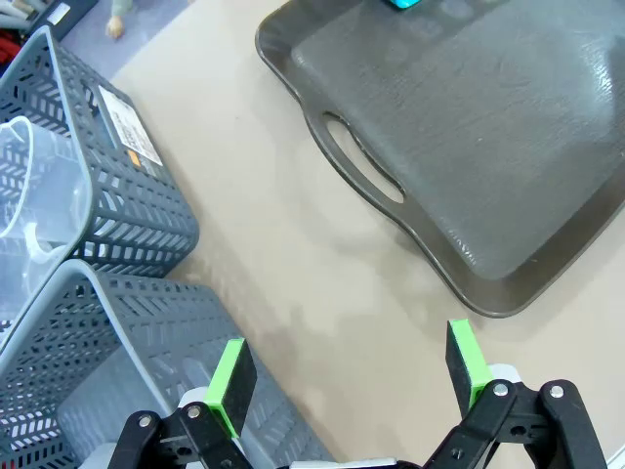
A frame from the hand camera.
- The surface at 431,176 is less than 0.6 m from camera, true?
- yes
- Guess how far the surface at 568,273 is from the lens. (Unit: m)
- 0.210 m
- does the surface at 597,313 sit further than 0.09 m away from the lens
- yes
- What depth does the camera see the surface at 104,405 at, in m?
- 0.281 m
